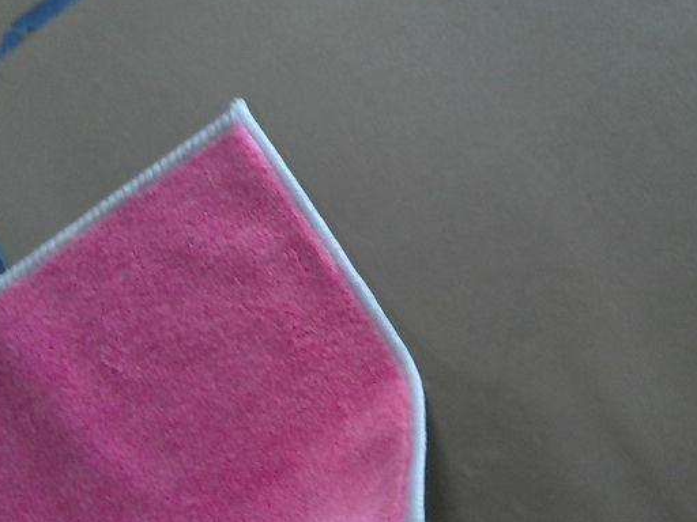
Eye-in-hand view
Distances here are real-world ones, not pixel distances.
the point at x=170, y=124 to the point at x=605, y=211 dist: 17.8 cm
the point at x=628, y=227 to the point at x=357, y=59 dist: 12.4 cm
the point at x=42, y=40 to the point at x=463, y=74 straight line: 18.4 cm
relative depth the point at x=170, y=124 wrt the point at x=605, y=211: 3.9 cm
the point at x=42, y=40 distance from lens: 28.5 cm
